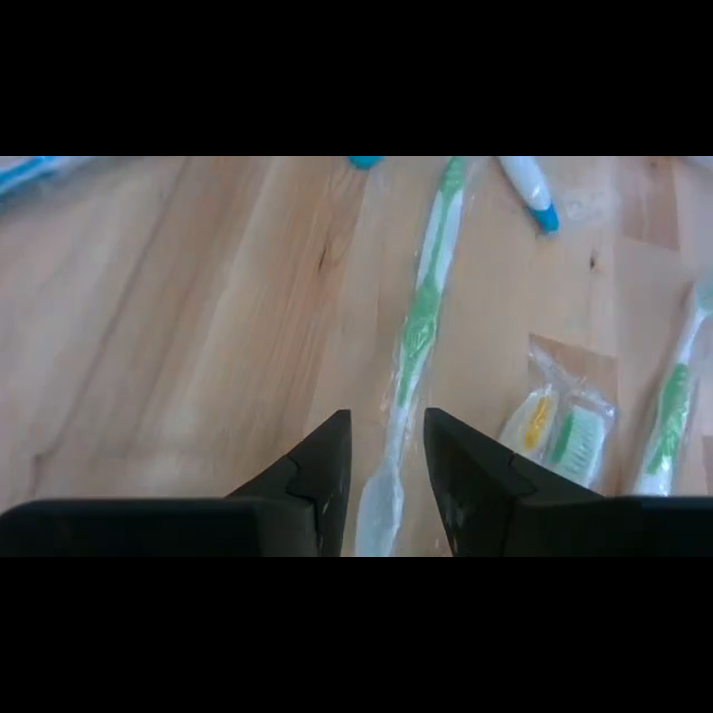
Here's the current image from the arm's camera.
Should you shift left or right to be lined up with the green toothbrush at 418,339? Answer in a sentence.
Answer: For the green toothbrush at 418,339, it's right.
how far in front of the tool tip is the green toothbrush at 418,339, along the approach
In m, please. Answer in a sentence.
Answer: The green toothbrush at 418,339 is 0.046m ahead.
